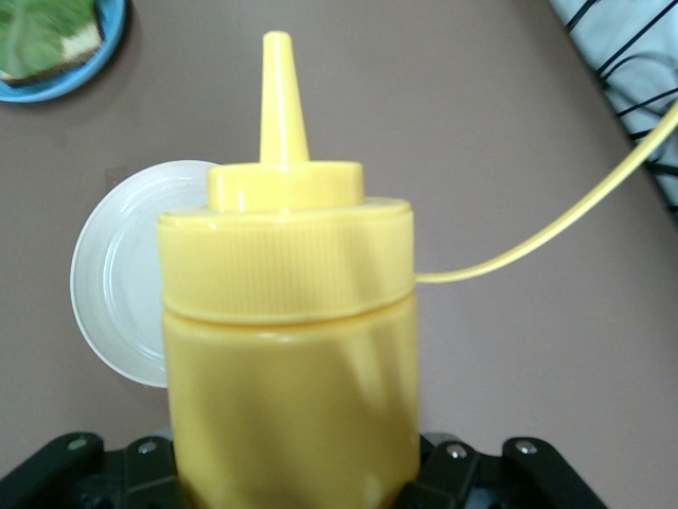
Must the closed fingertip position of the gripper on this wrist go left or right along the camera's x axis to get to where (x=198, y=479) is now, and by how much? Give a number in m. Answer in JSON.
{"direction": "left", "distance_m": 0.021}

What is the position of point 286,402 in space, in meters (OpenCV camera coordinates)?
(-0.010, 0.028, 0.077)

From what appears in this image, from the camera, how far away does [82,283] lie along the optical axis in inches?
14.30

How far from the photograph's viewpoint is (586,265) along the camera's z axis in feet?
1.15

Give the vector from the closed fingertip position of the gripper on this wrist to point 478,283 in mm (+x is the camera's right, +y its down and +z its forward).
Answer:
(130, -36, 192)

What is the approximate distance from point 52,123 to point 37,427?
0.963 ft

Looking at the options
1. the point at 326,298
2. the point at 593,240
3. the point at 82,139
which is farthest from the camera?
the point at 82,139

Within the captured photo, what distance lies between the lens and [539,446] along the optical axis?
0.10 metres

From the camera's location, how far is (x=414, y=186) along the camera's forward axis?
1.224ft

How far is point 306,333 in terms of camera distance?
2.91 inches

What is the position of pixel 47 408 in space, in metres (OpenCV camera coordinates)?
(-0.268, 0.139, 0.369)

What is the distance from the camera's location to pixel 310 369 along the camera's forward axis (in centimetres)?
7.5

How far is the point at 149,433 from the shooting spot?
0.36 m

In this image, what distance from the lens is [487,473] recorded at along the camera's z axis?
10.0 centimetres

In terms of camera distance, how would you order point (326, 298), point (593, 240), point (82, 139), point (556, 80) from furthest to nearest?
point (82, 139) → point (556, 80) → point (593, 240) → point (326, 298)

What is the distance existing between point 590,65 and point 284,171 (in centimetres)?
41.8

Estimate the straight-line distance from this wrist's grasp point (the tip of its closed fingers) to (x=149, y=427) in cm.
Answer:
26.8

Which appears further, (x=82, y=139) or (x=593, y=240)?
(x=82, y=139)

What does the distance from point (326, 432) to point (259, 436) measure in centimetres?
1.4

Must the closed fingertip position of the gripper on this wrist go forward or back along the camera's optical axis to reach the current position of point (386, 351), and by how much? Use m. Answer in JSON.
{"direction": "forward", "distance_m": 0.041}

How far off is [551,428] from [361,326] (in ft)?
1.08

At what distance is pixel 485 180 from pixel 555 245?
8.3 centimetres

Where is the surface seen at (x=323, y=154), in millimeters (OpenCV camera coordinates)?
(-17, -96, 385)

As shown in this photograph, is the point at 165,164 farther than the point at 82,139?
No

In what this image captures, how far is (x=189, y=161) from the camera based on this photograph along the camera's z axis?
0.37 meters

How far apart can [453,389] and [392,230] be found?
0.651ft

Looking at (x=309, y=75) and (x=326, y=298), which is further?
(x=309, y=75)
